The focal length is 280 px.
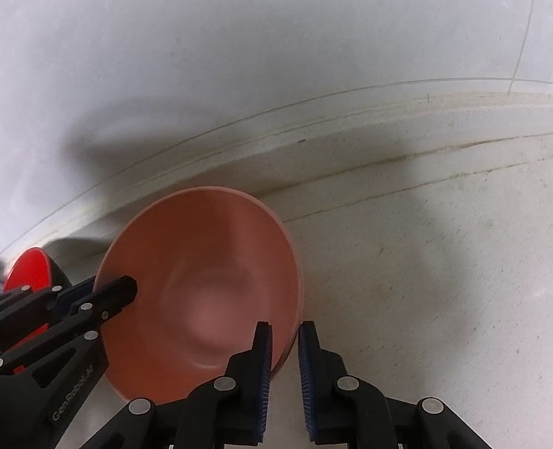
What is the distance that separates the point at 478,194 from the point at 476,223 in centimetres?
2.7

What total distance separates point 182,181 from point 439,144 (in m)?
0.199

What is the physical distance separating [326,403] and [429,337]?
0.358ft

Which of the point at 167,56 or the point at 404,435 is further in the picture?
the point at 167,56

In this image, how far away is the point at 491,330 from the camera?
0.422 ft

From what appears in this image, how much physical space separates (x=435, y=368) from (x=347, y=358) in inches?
2.18

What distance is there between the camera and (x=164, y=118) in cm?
15.4

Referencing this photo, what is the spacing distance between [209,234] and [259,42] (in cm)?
11.3

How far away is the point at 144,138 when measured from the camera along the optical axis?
16.2 cm

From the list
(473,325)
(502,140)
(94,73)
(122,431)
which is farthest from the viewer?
(502,140)

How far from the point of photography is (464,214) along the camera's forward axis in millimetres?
170

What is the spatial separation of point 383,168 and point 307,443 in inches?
7.75

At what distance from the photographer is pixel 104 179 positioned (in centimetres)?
17.9

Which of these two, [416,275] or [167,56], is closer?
[167,56]

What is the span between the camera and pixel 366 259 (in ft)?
0.566

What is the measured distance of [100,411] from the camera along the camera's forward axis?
6.13 inches

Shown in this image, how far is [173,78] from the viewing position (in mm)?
133

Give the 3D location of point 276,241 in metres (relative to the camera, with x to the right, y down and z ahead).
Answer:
(0.000, 0.008, 0.140)

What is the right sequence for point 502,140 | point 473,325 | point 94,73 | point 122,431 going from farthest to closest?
point 502,140 → point 473,325 → point 94,73 → point 122,431

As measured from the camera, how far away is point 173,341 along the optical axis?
0.150 metres

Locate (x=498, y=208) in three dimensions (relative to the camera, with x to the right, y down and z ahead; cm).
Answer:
(16.9, -1.8, 16.5)

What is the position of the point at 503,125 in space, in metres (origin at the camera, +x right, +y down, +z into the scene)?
(0.198, -0.095, 0.177)

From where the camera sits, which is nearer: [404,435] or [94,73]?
[404,435]
